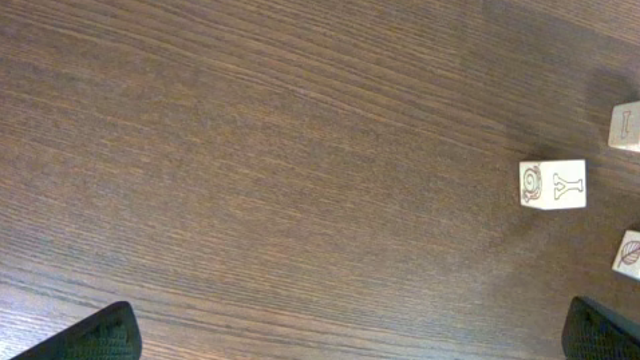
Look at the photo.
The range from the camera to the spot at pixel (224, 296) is 28.8 centimetres.
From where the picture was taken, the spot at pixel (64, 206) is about 28.3 centimetres away.
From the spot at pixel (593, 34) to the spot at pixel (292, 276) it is 27.0 centimetres.
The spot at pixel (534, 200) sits 27.3 centimetres from the camera.
